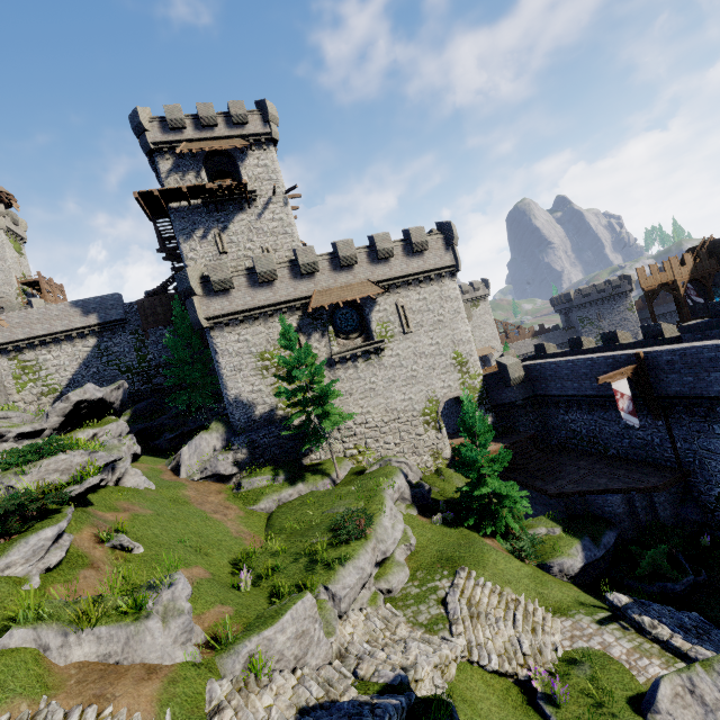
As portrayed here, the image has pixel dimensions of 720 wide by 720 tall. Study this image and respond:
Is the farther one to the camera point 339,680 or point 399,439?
point 399,439

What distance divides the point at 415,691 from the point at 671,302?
271 feet

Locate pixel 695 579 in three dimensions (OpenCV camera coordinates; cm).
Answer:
(1603, 1050, 1719)

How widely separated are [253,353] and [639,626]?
77.1 feet

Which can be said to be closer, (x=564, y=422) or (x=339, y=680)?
(x=339, y=680)

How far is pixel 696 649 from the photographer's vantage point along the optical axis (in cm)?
1157

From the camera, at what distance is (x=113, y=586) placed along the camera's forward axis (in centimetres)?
906

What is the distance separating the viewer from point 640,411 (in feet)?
71.4

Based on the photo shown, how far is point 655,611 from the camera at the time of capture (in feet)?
46.5

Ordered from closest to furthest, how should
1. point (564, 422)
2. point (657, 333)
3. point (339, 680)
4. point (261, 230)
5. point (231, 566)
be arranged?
1. point (339, 680)
2. point (231, 566)
3. point (657, 333)
4. point (564, 422)
5. point (261, 230)

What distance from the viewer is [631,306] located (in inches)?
2611

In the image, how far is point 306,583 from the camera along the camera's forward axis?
12.7 metres

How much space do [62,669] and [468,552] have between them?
14.6 m

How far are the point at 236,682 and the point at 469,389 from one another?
2431 cm

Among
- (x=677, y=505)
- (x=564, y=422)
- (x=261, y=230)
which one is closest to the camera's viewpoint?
(x=677, y=505)

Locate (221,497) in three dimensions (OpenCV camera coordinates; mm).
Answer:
(-7936, 7872, 20562)

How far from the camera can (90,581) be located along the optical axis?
10188mm

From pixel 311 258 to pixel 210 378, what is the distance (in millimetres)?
13854

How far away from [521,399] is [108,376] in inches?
1460

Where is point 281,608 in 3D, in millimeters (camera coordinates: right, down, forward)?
(-2331, 7397, 10734)

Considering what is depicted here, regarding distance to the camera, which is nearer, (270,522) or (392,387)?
(270,522)

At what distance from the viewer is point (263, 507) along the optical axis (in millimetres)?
19906

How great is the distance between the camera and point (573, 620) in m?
14.0
